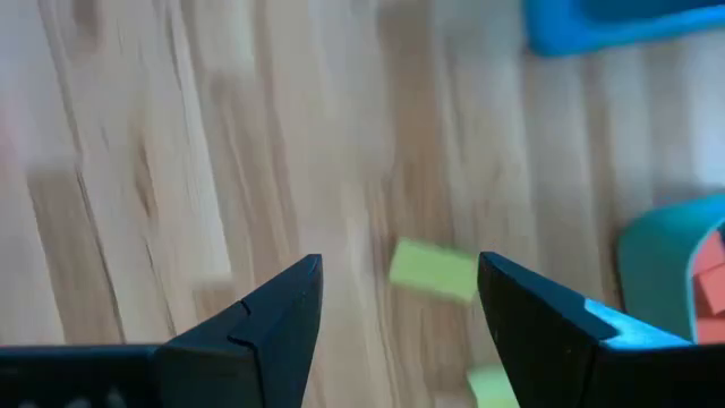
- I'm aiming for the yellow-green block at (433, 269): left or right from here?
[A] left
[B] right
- [B]
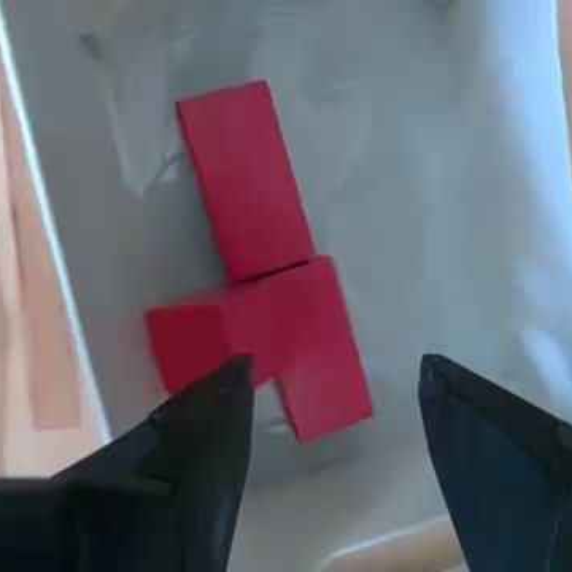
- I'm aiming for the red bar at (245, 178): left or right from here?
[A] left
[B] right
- [A]
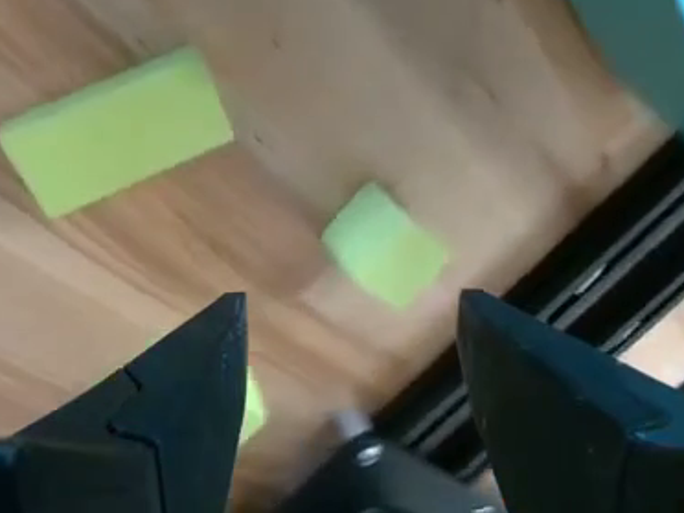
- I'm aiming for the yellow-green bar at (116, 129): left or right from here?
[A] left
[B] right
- [A]
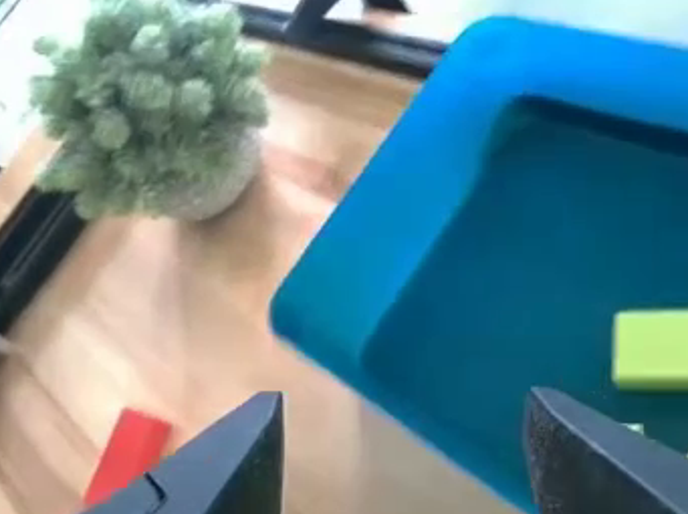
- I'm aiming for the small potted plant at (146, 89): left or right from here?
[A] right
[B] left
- [B]
